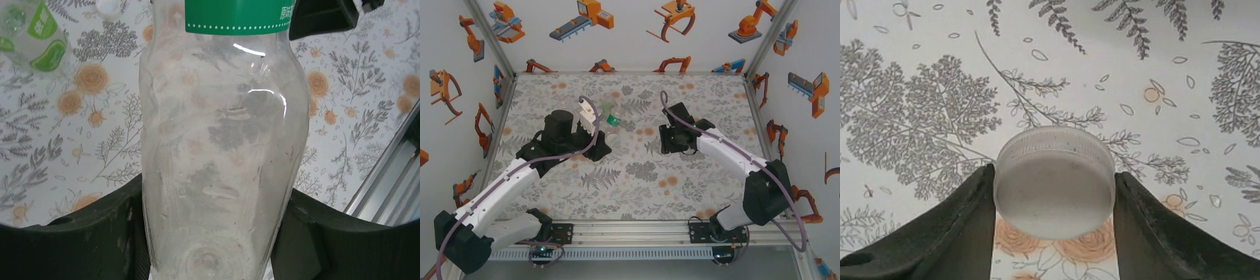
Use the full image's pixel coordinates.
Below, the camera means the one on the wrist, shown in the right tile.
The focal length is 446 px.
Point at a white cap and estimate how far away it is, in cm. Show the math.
Position in the image: (1053, 179)
Edges: (994, 183), (1114, 183)
Apparent size = 1114 − 994 = 120 px
Physical size ≈ 3.7 cm
Depth = focal length × physical size / apparent size = 446 × 3.7 / 120 = 13.8 cm
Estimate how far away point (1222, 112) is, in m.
0.219
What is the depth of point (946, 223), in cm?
9.5
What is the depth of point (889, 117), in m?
0.244
